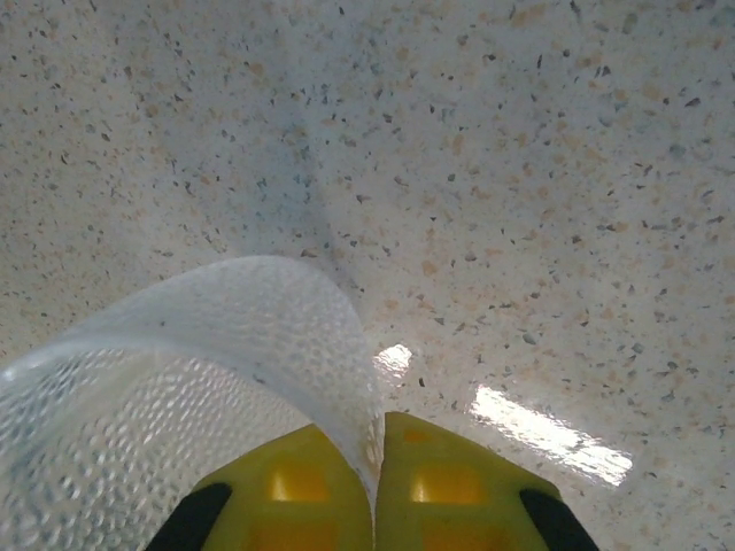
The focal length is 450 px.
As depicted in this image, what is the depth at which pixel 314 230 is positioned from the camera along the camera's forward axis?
141mm

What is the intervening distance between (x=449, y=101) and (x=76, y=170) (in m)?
0.135

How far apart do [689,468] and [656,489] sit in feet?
0.039

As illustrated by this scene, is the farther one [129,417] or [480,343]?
[480,343]

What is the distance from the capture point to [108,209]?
6.40 inches

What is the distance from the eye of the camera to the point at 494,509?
2.28 inches

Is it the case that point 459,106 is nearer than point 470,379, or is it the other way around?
point 459,106

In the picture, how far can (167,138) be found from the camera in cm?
14.6

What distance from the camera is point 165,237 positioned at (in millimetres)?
159

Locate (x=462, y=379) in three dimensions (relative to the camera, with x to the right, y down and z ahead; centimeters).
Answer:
(3.0, 3.3, 14.2)

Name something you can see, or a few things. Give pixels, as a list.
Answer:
- clear cup (184,374)

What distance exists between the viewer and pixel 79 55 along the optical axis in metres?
0.146

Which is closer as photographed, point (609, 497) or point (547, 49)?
point (547, 49)

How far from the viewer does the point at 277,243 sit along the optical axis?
0.146m

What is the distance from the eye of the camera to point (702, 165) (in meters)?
0.106

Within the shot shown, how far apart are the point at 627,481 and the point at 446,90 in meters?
0.129

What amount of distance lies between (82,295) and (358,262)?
0.397 ft

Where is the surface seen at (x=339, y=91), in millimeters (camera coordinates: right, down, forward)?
(-8, -52, 125)
